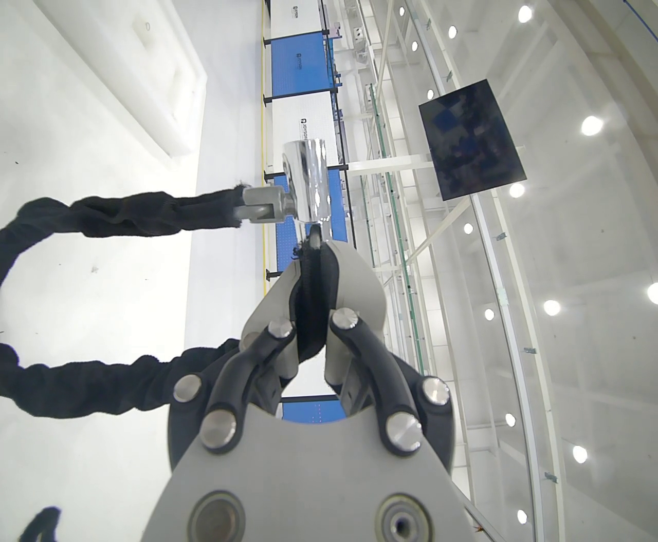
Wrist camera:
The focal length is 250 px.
**Question:** Is it the case that the spot at pixel column 472, row 401 lies farther from the camera than the shiny metal cylinder at column 306, row 177? (yes/no)
**Answer:** yes

**Question:** What's the range from the camera to the spot at pixel column 167, row 189? No need to be exact.
**Answer:** 0.4 m

**Question:** camera to the spot at pixel column 547, row 453 distance pls
No need to be exact.
**Answer:** 3.0 m

**Question:** Checking: how far is the spot at pixel column 360, row 225 from my camera right now? No need to be exact.
**Answer:** 5.4 m

**Question:** Distance from camera to the spot at pixel column 397, row 109: does it exceed 8 m? (yes/no)
**Answer:** no

**Question:** Please compute the straight-line distance between the spot at pixel column 167, row 189 and the spot at pixel column 472, row 401. No need to be exact.
**Answer:** 5.1 m

**Question:** What depth does the camera see the spot at pixel column 266, row 40 at? No need to be exact.
**Answer:** 3.6 m

**Question:** Measure the shiny metal cylinder at column 306, row 177 to the spot at pixel column 266, row 40, straight line. No need to be exact.
**Answer:** 4.9 m

